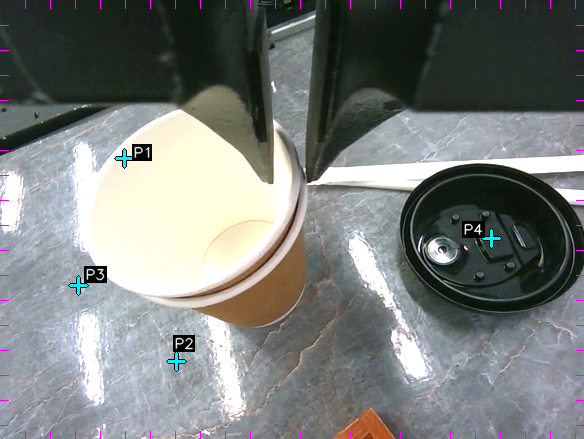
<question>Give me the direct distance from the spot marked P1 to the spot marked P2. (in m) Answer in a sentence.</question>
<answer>The estimated distance from the spot marked P2 to the spot marked P1 is 0.125 metres.</answer>
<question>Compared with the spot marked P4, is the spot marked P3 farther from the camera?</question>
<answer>Yes</answer>
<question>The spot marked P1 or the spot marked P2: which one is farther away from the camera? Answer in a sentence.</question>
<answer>Given the spot marked P1 and the spot marked P2, the farther one from the lens is the spot marked P2.</answer>
